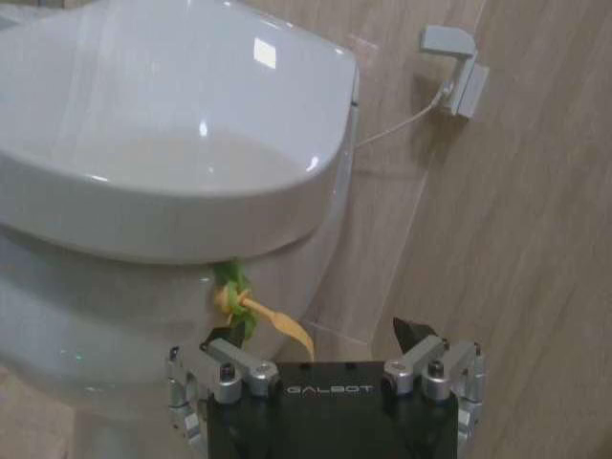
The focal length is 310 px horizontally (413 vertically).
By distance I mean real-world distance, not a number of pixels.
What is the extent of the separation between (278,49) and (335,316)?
0.706 m

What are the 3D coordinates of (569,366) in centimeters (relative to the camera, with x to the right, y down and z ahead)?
(31.9, 11.9, 37.9)

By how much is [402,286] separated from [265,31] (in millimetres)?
681

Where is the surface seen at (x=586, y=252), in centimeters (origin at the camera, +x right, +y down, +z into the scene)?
(35.1, 1.5, 39.1)

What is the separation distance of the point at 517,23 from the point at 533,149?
0.913 ft

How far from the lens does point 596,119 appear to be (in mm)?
424

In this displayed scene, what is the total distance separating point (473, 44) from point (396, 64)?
18.9 centimetres

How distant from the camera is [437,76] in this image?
0.818 meters

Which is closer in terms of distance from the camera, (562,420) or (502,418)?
(562,420)

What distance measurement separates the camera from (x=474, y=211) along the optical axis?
2.210 feet

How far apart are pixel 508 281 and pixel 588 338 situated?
0.521 ft

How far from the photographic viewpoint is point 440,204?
0.812m

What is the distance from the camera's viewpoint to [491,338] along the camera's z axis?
20.92 inches

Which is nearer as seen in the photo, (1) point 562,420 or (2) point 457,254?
(1) point 562,420

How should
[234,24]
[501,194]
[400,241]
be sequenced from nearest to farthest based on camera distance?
1. [234,24]
2. [501,194]
3. [400,241]

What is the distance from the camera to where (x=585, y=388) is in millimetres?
356

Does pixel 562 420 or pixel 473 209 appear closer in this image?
pixel 562 420

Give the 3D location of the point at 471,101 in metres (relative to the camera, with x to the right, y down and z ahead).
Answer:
(0.379, -0.237, 0.720)

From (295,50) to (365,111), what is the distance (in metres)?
0.432

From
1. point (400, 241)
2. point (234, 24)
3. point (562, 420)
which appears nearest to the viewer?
point (562, 420)

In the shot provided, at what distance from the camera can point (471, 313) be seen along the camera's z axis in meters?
0.600

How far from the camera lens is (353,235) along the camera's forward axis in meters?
0.953

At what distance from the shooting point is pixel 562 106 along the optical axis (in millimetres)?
489
